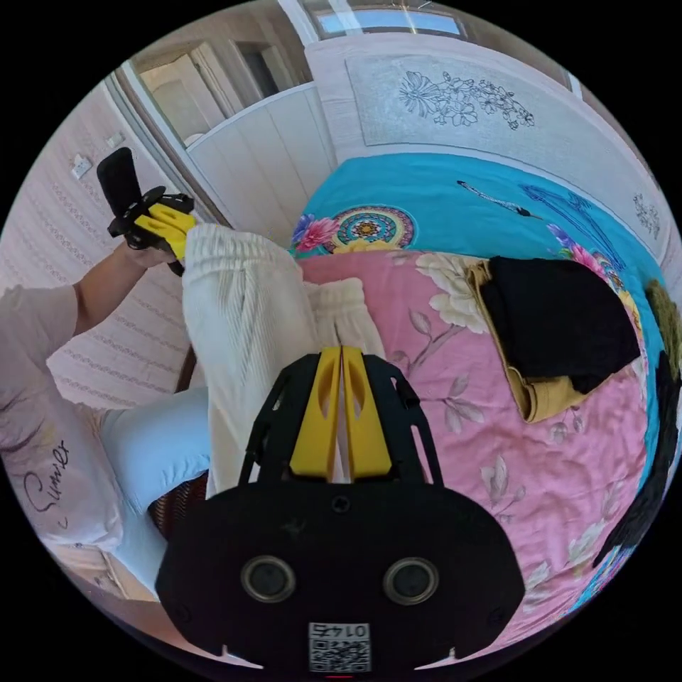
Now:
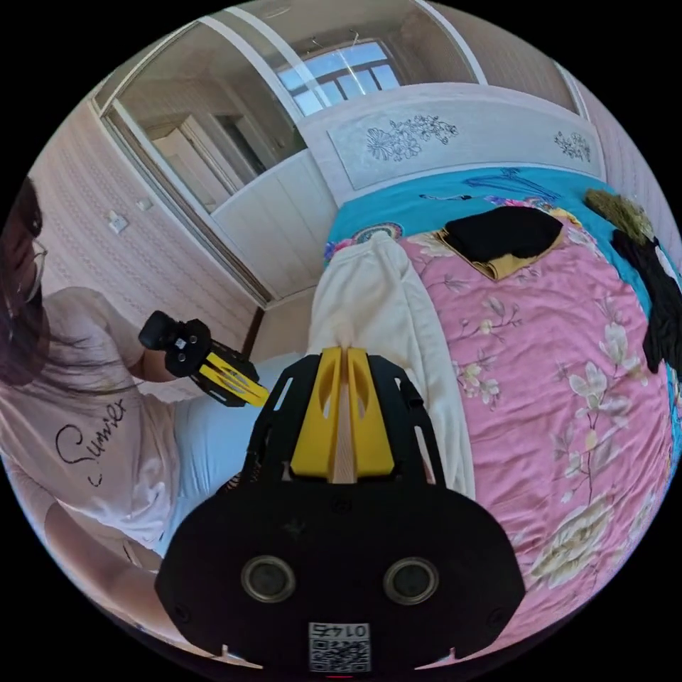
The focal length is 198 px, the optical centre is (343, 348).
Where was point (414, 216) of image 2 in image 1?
[441, 213]
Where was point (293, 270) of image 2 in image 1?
[273, 225]
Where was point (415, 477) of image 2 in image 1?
on the gripper
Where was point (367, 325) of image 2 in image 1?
hidden
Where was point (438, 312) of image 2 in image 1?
hidden
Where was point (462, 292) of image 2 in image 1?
[463, 430]
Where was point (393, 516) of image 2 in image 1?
on the gripper
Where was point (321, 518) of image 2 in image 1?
on the gripper
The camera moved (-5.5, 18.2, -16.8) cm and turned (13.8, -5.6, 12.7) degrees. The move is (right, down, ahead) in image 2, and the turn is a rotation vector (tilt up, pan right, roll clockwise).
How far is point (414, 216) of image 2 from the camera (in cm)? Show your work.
Match in image 1: (441, 213)
Lens distortion: too large to triangulate
Estimated depth ≈ 49.1 cm
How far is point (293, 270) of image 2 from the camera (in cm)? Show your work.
Match in image 1: (273, 225)
Lens distortion: too large to triangulate
Estimated depth ≈ 121.5 cm
